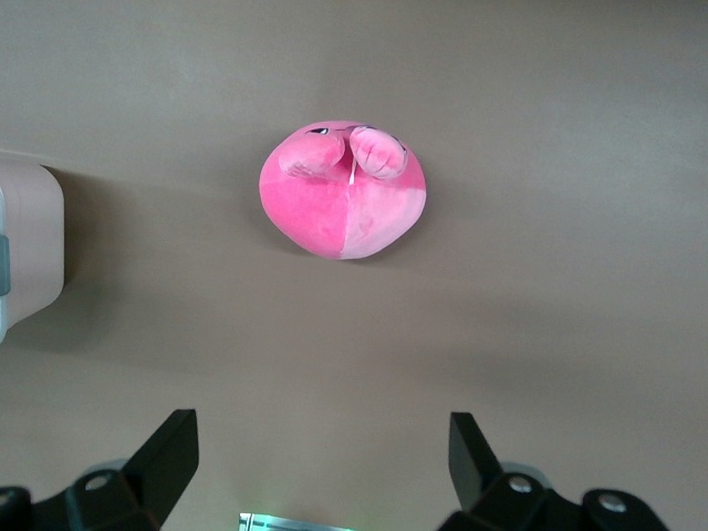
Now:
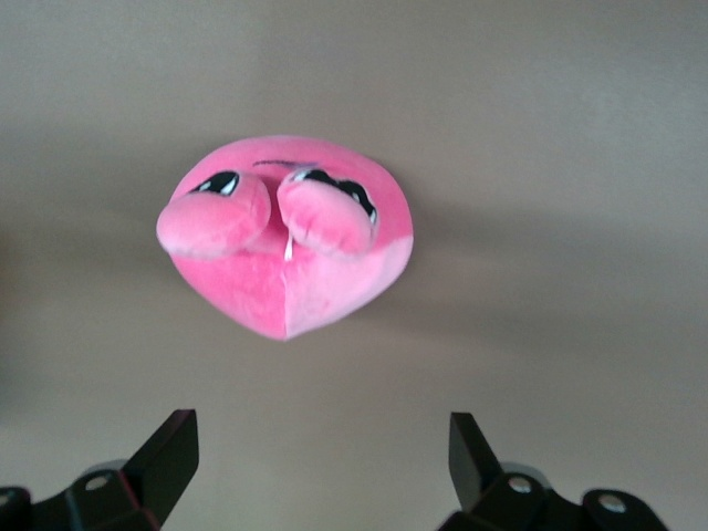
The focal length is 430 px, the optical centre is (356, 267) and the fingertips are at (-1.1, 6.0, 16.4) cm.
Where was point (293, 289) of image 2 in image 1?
[353, 204]
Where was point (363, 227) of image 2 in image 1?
[400, 153]
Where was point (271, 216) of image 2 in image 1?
[343, 155]
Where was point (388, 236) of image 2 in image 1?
[411, 182]
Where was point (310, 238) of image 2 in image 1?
[369, 159]
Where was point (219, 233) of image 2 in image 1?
[321, 152]
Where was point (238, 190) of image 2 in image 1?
[329, 133]
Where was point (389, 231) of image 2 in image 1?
[411, 180]
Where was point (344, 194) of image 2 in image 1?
[390, 136]
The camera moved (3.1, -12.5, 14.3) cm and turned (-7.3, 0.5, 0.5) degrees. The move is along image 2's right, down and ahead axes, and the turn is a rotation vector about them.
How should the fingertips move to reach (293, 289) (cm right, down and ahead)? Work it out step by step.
Match in image 1: (353, 204)
Lens distortion: small
Without the rotation = (353, 204) rotated by (7.3, -0.5, -0.5) degrees = (348, 147)
Shift in y = 147 − 289 = -142 px
Pixels from centre = 147 − 267 = -120 px
Depth = (focal length × move down − pixels from centre × move ahead) / shift = (430 × (-12.5) − (-120) × 14.3) / (-142) = (-5375 − (-1716)) / (-142) = -3659 / (-142) = 25.8 cm
Right of the camera = (x − centre x) × depth / focal length = (293 − 356) × 25.8 / 430 = -3.8 cm
Down from the camera = (y − centre y) × depth / focal length = (289 − 267) × 25.8 / 430 = 1.3 cm
Offset = (right, down, depth) − fingertips = (-3.8, 1.3, 25.8) − (-1.1, 6.0, 16.4) = (-2.7, -4.7, 9.4) cm
Between the fingers? no
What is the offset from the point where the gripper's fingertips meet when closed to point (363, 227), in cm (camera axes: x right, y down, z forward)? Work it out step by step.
Match in image 1: (400, 153)
Lens distortion: small
Without the rotation = (400, 153) rotated by (7.3, -0.5, -0.5) degrees = (397, 92)
Shift in y = 92 − 227 = -135 px
Pixels from centre = 92 − 267 = -175 px
Depth = (focal length × move down − pixels from centre × move ahead) / shift = (430 × (-12.5) − (-175) × 14.3) / (-135) = (-5375 − (-2502.5)) / (-135) = -2872.5 / (-135) = 21.3 cm
Right of the camera = (x − centre x) × depth / focal length = (363 − 356) × 21.3 / 430 = 0.3 cm
Down from the camera = (y − centre y) × depth / focal length = (227 − 267) × 21.3 / 430 = -2.0 cm
Offset = (right, down, depth) − fingertips = (0.3, -2.0, 21.3) − (-1.1, 6.0, 16.4) = (1.4, -8.0, 4.9) cm
Between the fingers? no
